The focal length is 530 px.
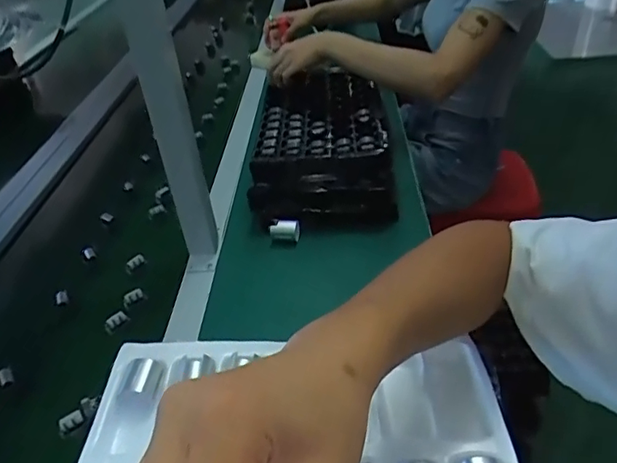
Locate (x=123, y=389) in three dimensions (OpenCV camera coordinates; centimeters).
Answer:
(-15.4, 13.1, 44.0)

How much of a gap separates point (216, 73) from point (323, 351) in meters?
1.326

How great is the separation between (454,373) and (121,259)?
508 mm

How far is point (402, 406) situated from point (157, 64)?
1.508ft

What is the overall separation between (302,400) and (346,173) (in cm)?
58.5

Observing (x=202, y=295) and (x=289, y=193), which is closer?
(x=202, y=295)

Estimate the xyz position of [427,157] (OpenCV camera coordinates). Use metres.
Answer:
(0.275, -0.171, 1.225)

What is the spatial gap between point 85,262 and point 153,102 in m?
0.272

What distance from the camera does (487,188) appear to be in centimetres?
125.3

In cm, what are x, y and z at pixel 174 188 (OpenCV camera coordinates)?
(-17.8, -5.7, 70.4)

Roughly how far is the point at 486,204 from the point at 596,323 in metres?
0.958

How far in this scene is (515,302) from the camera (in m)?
0.395

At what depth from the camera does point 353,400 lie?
239 mm

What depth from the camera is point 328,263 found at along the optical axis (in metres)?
0.785

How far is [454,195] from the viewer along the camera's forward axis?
1215mm

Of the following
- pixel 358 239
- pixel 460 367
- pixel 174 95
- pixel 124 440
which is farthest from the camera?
pixel 358 239

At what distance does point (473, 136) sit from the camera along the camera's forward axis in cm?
117.4

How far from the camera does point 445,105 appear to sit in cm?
111.8

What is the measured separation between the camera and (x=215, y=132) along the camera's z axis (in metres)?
1.160

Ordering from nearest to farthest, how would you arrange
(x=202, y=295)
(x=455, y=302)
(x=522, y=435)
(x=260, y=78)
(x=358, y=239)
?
(x=455, y=302)
(x=202, y=295)
(x=358, y=239)
(x=522, y=435)
(x=260, y=78)

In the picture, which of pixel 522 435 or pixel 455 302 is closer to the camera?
pixel 455 302

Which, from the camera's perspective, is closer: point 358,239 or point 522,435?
point 358,239

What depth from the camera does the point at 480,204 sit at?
49.60 inches
